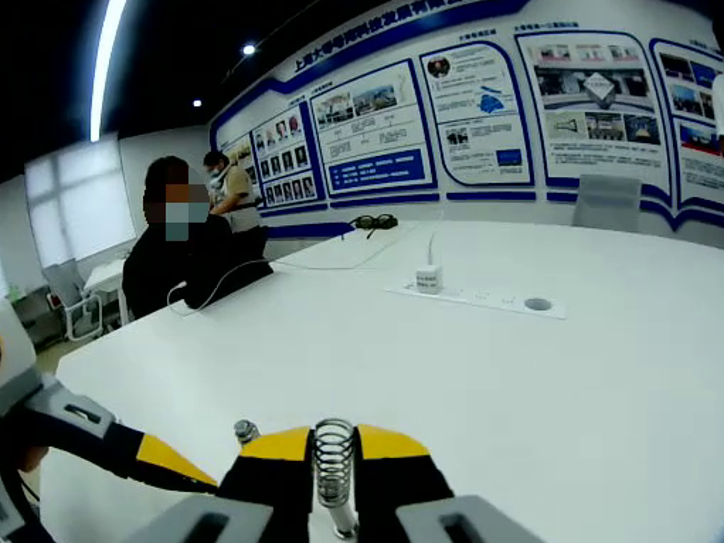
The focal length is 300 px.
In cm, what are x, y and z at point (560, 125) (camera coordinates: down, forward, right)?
(-94.8, 143.8, 129.8)

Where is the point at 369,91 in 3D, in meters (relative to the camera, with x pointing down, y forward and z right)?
(-1.543, 2.223, 0.092)

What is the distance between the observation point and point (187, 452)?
7.53 inches

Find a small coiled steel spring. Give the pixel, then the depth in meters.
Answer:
[333,482], 0.108 meters

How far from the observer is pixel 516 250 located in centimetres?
60.5

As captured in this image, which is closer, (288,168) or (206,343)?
(206,343)

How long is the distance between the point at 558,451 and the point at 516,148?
6.719 feet

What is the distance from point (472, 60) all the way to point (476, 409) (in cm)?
223.3

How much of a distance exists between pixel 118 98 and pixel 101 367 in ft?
13.98

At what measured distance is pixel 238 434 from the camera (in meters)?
0.15

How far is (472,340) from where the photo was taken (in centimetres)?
31.4

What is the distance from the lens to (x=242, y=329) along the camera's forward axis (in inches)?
16.87

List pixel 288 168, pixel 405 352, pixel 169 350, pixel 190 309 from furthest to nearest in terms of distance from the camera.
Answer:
pixel 288 168 > pixel 190 309 > pixel 169 350 > pixel 405 352

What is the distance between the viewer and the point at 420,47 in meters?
1.78

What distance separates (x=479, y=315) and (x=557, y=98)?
1912mm

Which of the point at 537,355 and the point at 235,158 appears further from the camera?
the point at 235,158

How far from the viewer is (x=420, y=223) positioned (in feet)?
3.51

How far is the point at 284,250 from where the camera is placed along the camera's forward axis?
3878 millimetres
